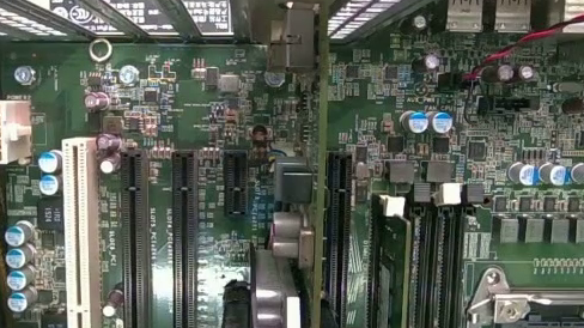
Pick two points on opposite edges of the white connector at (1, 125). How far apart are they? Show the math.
Real size ≈ 2.2 cm
Edge pixels: (1, 101), (1, 163)
Size in the image = 163 - 101 = 62 px
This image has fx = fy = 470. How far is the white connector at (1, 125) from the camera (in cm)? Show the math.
Distance = focal length · real size / size in the image = 470 · 2.2 / 62 = 16.7 cm
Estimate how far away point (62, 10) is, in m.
0.135
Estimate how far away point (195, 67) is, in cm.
18.8
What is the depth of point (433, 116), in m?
0.182
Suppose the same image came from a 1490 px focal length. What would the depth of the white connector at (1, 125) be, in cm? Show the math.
Distance = focal length · real size / size in the image = 1490 · 2.2 / 62 = 52.9 cm
